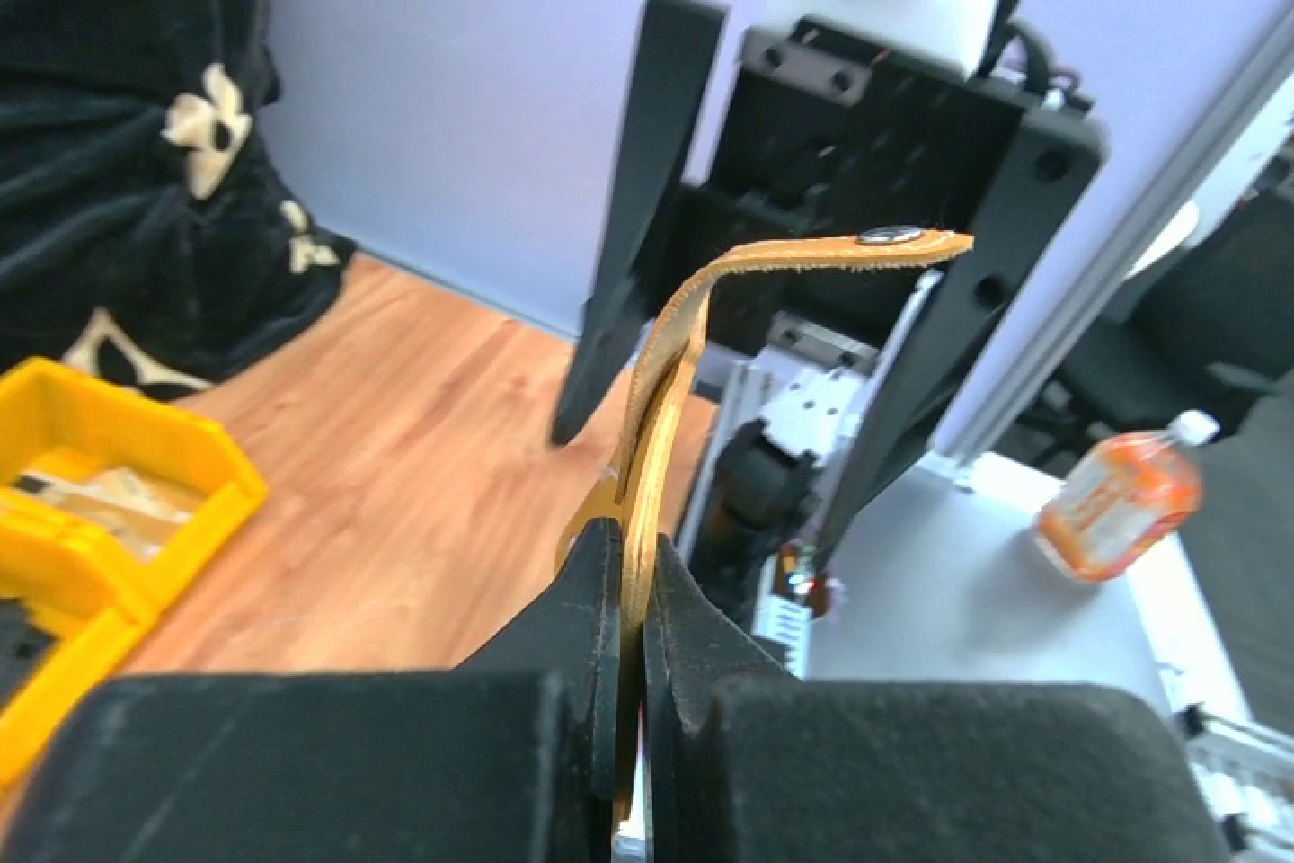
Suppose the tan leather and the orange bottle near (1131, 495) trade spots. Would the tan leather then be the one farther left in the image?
no

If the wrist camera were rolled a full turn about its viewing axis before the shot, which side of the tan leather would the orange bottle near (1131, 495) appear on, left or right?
right

